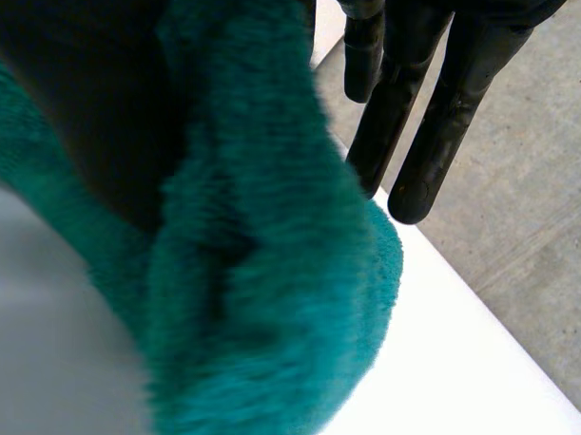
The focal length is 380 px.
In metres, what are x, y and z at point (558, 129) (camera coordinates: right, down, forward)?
(0.395, -0.130, 0.544)

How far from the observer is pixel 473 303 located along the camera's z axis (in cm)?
49.4

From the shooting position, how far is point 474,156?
0.610 meters

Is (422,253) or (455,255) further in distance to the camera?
(455,255)

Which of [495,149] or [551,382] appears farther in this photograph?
[495,149]

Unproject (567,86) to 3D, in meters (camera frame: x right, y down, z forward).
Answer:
(0.410, -0.194, 0.547)

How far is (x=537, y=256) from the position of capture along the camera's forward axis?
53.2 cm

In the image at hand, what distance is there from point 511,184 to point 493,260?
0.394 ft

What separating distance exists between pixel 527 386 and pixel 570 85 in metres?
0.441

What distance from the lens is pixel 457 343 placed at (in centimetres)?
31.1

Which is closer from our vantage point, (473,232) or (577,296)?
(577,296)

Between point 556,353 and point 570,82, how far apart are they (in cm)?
39.2

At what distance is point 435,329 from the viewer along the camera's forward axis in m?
0.295

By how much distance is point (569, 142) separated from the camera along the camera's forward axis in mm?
533

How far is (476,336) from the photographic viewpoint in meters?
0.374

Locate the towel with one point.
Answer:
[266, 307]

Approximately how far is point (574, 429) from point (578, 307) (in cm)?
17.7

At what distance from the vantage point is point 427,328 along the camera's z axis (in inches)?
11.17
